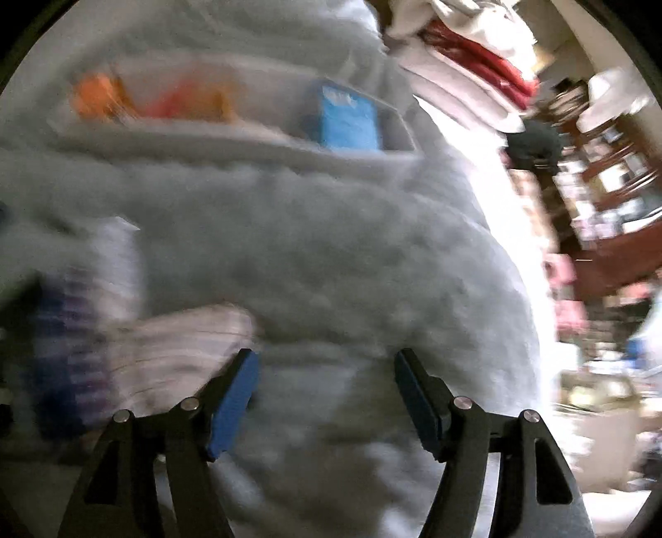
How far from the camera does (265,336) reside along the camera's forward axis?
0.352ft

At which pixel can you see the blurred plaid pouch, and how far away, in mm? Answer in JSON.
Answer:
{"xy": [181, 352], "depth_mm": 87}

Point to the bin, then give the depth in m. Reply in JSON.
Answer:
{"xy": [248, 140], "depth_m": 0.128}

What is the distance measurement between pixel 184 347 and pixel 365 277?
0.086 metres

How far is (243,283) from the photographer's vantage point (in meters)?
0.114

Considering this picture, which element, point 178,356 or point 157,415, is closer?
point 157,415

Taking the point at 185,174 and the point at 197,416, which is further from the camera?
the point at 185,174

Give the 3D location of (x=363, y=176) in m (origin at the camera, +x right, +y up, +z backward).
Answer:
(0.024, 0.073, -0.170)

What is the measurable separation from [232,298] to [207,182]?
6.7 cm

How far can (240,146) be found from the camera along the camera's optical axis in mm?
130

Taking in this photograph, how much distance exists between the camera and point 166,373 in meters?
0.081

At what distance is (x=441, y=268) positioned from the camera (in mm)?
118

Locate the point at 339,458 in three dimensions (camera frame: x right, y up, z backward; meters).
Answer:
(0.003, -0.068, -0.077)

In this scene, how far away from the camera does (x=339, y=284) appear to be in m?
0.116

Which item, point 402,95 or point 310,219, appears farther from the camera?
point 402,95

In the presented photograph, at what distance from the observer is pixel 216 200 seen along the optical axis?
11.9cm

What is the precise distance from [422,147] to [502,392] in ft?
0.968

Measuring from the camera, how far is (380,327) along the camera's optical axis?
0.108m

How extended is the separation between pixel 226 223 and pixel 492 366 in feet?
0.481
